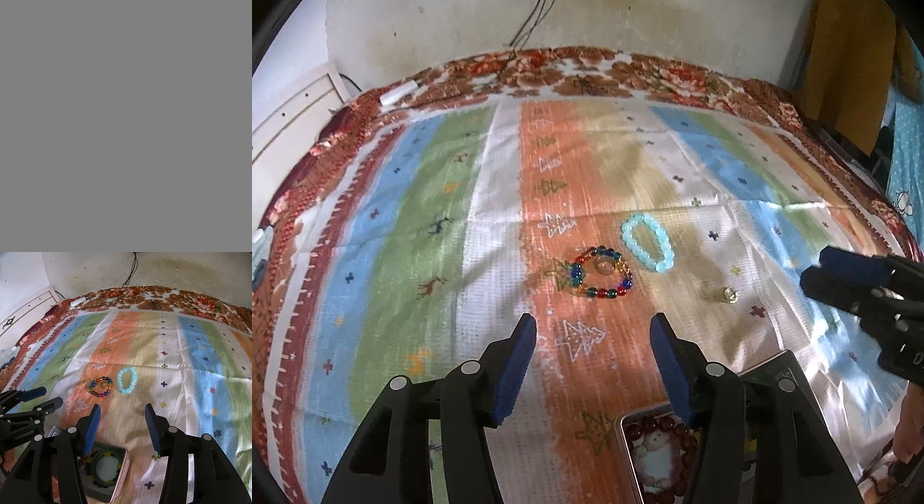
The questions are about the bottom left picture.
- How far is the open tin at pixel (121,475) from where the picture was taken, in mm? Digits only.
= 118
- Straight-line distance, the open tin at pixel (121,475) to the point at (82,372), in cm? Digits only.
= 29.2
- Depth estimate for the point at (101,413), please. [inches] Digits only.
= 10.0
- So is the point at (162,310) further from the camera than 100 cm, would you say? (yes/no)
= no
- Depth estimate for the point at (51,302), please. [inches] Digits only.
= 33.8
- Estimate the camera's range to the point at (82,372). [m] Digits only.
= 0.340
